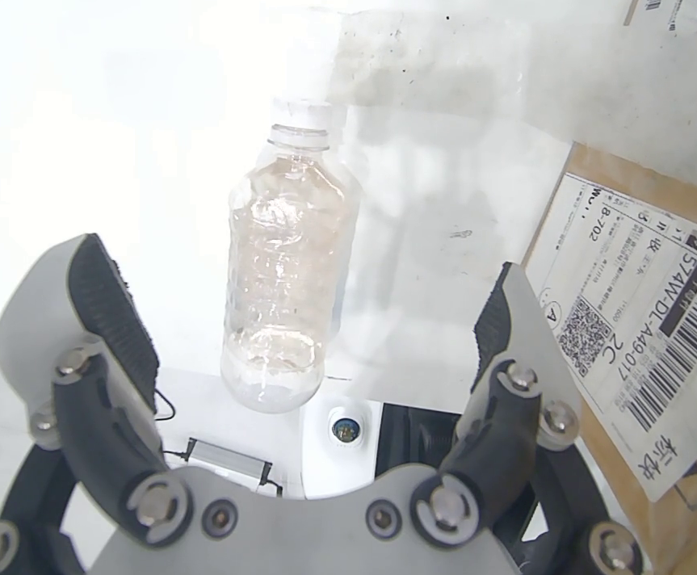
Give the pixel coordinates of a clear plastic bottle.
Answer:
[288,279]

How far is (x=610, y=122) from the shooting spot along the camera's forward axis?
7.77 inches

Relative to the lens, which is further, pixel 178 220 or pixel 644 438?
pixel 178 220

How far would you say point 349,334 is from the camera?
285 mm

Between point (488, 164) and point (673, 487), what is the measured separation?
16.2 centimetres

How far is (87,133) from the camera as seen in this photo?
8.43 inches

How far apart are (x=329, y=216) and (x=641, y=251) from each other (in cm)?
13.4

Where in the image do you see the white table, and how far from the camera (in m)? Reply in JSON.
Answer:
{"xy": [44, 18], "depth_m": 0.180}

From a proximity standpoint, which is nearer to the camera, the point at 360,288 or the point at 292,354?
the point at 292,354

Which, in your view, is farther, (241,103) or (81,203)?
(81,203)

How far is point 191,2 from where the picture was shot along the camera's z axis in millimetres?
179

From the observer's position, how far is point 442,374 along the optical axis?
30.0cm

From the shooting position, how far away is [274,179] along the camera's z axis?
181mm

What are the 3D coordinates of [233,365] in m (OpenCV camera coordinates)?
(-0.068, 0.046, 0.228)

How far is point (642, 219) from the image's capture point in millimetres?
170

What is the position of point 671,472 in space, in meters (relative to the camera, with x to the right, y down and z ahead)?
(0.110, 0.063, 0.141)

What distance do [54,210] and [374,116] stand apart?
22.6 cm

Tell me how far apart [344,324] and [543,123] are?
0.172 m

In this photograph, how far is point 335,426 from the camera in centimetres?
78.9
